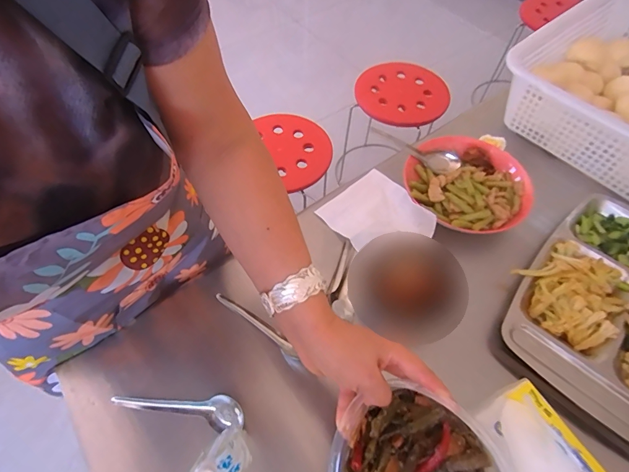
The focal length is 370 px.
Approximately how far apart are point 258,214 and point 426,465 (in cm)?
28.3

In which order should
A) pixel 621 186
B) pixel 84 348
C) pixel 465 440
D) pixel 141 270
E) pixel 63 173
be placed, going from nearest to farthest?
pixel 63 173 < pixel 465 440 < pixel 141 270 < pixel 84 348 < pixel 621 186

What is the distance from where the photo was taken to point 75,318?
39.0 cm

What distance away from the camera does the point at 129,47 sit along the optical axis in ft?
0.649

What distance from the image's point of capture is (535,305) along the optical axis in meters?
0.531

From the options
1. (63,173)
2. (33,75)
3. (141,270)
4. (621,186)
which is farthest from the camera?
(621,186)

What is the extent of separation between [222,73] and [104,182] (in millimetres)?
129

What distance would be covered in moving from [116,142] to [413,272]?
389 millimetres

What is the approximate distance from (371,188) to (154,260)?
37.4 centimetres

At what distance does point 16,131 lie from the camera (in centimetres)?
17.1

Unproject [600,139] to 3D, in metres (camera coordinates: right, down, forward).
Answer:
(0.437, -0.150, 0.590)

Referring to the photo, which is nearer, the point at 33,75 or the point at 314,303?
the point at 33,75

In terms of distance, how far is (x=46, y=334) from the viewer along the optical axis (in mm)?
394

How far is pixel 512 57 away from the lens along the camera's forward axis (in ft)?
2.030

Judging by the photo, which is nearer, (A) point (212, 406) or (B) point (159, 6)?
(B) point (159, 6)

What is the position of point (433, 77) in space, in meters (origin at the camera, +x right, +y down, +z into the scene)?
(0.392, -0.530, 1.242)

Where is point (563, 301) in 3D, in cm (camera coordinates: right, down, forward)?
(33.4, 8.8, 52.6)

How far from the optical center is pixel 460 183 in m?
0.596

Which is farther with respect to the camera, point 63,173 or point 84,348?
point 84,348

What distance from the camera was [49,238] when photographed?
210mm

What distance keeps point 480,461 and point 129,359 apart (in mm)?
462

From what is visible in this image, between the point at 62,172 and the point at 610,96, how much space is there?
0.880 meters

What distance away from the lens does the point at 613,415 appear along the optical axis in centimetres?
45.7
